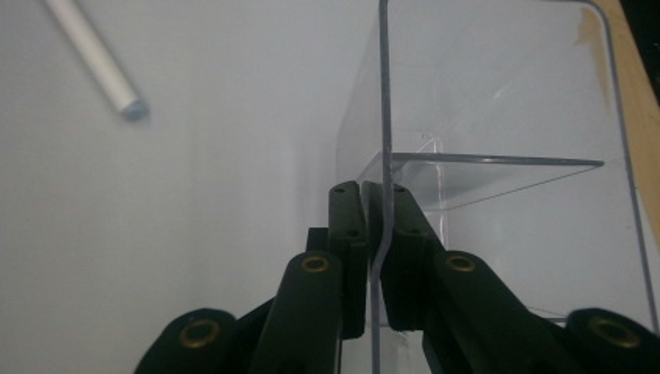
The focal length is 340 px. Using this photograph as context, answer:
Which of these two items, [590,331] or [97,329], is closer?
[590,331]

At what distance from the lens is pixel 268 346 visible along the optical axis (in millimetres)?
51

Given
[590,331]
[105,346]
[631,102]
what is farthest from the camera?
[631,102]

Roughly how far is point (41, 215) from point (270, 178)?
0.111 m

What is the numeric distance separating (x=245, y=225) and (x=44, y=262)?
3.64 inches

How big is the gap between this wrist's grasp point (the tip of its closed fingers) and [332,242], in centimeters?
3.6

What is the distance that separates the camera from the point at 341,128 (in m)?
0.205

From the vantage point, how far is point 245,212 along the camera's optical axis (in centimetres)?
18.7

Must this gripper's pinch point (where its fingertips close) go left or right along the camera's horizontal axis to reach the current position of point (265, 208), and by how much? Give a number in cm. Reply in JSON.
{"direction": "left", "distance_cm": 4.5}

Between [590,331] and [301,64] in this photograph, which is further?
[301,64]

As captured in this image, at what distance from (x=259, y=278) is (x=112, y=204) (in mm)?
83

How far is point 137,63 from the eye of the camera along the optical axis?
0.193 meters

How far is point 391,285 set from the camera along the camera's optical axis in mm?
78

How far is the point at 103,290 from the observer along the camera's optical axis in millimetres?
159

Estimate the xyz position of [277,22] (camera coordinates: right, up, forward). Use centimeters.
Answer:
(-3.4, 11.1, 22.6)

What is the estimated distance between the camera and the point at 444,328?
0.066 metres

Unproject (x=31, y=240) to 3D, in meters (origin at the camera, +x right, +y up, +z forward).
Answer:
(-0.139, -0.025, 0.157)

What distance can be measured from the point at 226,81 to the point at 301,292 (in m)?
0.174

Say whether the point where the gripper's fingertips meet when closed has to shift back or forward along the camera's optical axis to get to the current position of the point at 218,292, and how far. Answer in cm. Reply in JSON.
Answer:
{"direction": "forward", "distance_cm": 6.0}

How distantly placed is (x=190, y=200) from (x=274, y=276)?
61 mm

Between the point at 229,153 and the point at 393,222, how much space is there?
137 mm

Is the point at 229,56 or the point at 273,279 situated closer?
the point at 273,279

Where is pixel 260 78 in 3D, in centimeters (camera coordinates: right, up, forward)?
(-4.3, 6.8, 21.1)

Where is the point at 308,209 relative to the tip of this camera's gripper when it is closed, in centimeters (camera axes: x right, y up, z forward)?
(-2.0, -0.4, 8.4)

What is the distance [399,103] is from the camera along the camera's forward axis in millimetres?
231

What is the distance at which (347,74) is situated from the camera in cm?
23.0

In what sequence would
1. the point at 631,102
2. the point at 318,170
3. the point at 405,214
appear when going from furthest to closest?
the point at 631,102, the point at 318,170, the point at 405,214
